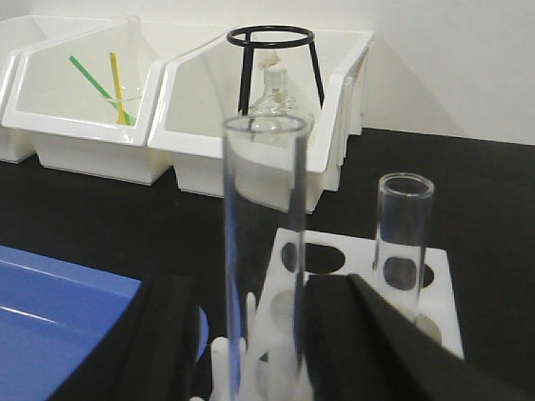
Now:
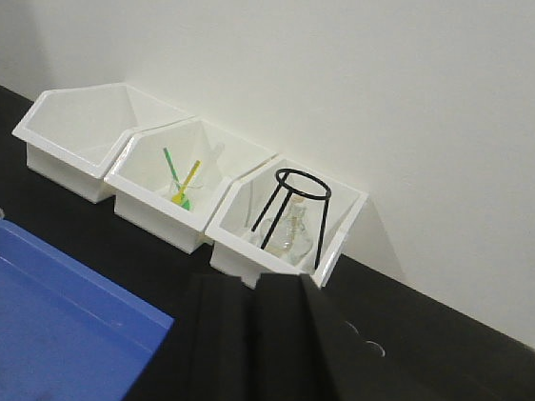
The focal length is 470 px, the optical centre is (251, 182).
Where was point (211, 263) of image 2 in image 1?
[180, 186]
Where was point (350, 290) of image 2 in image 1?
[388, 165]
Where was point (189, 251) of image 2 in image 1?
[148, 182]
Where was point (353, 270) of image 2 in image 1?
[387, 142]
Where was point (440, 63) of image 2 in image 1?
out of view
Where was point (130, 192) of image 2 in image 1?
[38, 128]
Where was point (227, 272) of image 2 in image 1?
[204, 192]
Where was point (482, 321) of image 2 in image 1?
out of view
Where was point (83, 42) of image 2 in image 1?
out of view
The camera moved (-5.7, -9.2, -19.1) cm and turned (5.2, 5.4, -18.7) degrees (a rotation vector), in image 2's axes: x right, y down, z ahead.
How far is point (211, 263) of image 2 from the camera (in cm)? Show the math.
Match in image 1: (180, 186)
Lens distortion: small
Without the rotation = (180, 186) rotated by (-5.2, -5.4, 18.7) degrees = (130, 198)
Disparity in x = 130 - 211 = -81 px
Pixels from centre = 130 - 251 = -121 px
Depth = (focal length * move right - pixels from centre * move ahead) / disparity = (470 * (-5.7) - (-121) * (-19.1)) / (-81) = (-2679 - 2311.1) / (-81) = -4990.1 / (-81) = 61.6 cm
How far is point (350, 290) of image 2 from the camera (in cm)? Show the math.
Match in image 1: (388, 165)
Lens distortion: small
Without the rotation = (388, 165) rotated by (-5.2, -5.4, 18.7) degrees = (334, 244)
Disparity in y = 244 - 290 = -46 px
Pixels from centre = 244 - 182 = 62 px
Depth = (focal length * move down - pixels from centre * move ahead) / disparity = (470 * (-9.2) - 62 * (-19.1)) / (-46) = (-4324 - (-1184.2)) / (-46) = -3139.8 / (-46) = 68.3 cm
